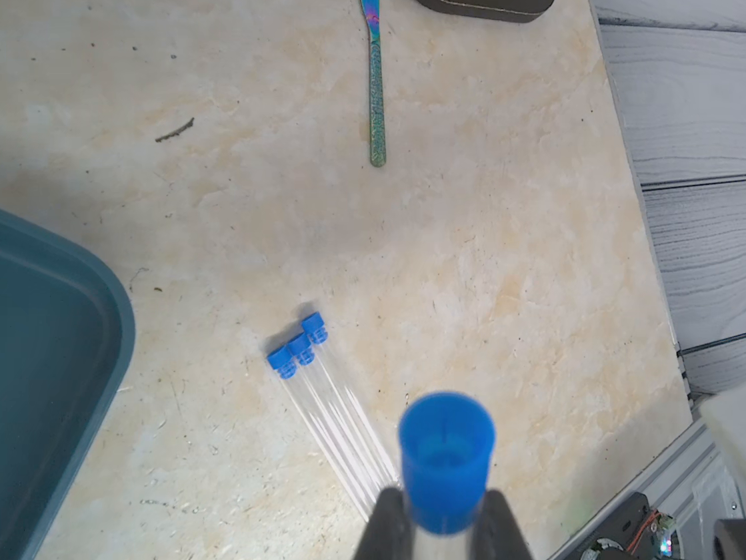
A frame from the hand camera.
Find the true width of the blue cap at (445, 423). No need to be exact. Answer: 14 millimetres
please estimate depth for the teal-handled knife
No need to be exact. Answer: 404 millimetres
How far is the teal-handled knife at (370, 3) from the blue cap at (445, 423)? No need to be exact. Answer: 406 millimetres
